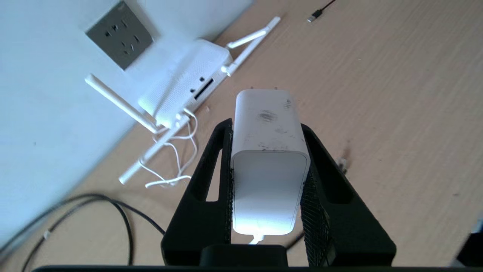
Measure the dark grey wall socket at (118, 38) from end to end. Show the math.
Real size ~ 8.4 cm
Edges: (104, 51), (139, 20)
Apparent size = sqrt((139 - 104)**2 + (51 - 20)**2) = 47 px
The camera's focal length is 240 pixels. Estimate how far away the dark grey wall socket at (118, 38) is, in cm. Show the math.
Depth = focal length * real size / apparent size = 240 * 8.4 / 47 = 42.9 cm
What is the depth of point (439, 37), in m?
0.361
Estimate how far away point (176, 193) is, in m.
0.416
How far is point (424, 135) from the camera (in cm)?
31.4
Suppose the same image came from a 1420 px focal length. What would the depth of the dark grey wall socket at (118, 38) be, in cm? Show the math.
Depth = focal length * real size / apparent size = 1420 * 8.4 / 47 = 253.8 cm
